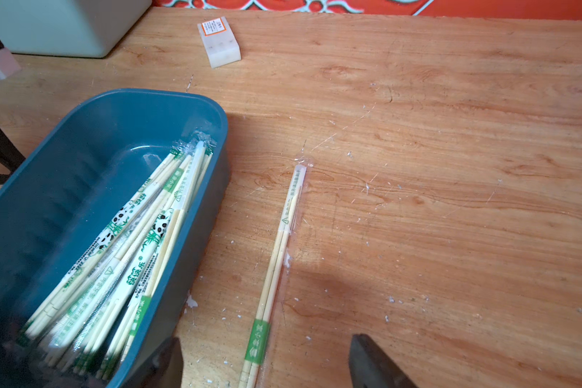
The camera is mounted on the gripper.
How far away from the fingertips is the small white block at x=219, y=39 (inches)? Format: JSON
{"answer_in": 16.3}

